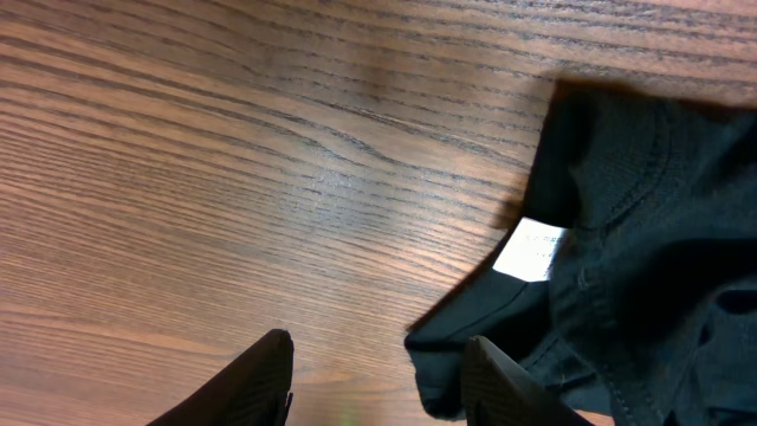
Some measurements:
The way the black garment at <613, 354> must go, vertically in the frame, to land at the small white tag is up.
To be in the horizontal centre of the wrist-camera image, the black garment at <613, 354> would need to be nudged to the left.
